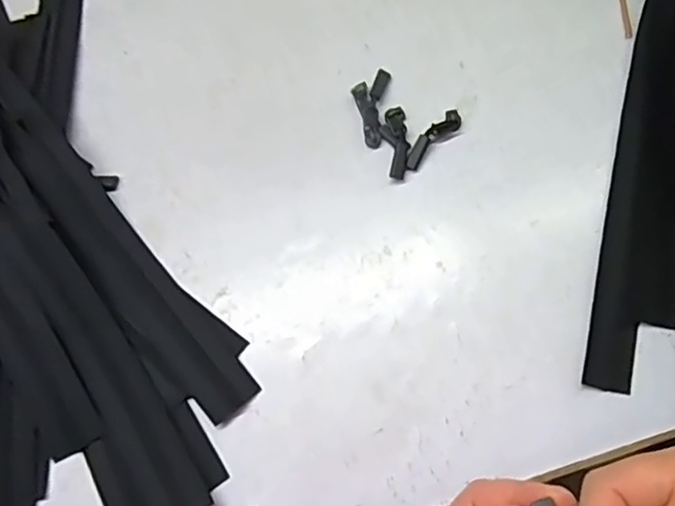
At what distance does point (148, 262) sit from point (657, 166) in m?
0.329

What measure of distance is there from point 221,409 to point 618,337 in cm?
23.5

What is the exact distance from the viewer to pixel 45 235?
0.384m

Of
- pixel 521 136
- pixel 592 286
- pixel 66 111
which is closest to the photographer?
pixel 592 286

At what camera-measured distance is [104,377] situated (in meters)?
0.374

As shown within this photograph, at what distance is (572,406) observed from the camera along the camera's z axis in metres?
0.330

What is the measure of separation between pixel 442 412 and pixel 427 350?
0.036m

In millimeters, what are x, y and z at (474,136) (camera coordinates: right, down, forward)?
(94, -79, 391)

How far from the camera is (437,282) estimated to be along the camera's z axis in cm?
36.6

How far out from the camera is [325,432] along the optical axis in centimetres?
35.1

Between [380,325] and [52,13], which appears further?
[52,13]

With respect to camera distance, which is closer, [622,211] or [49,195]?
[622,211]

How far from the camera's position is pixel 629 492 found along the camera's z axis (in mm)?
209

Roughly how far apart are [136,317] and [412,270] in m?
0.165

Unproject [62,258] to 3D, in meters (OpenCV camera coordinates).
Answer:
(-0.155, 0.003, 0.384)

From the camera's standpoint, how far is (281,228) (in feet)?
1.287

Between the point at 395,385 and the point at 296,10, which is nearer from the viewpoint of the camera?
the point at 395,385

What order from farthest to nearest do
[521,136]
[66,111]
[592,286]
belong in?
[66,111], [521,136], [592,286]

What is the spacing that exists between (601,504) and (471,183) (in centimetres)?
22.0

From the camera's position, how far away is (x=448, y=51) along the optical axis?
1.360 ft

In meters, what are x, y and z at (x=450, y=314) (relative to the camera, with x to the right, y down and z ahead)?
(0.070, 0.038, 0.359)

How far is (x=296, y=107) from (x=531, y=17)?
0.600ft

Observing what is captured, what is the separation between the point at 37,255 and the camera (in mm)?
384
